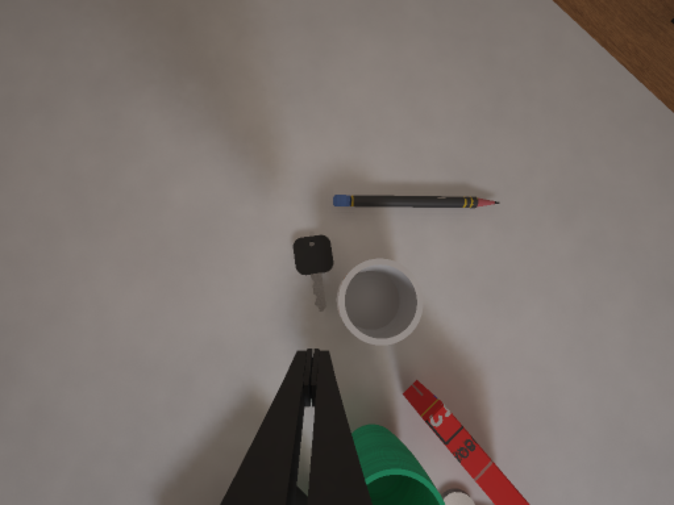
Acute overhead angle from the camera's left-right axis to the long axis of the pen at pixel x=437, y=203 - 0 degrees
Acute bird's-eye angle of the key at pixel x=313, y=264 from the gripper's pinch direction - 81 degrees
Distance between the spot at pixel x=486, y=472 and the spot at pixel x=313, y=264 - 15cm
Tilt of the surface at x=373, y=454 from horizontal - 87 degrees
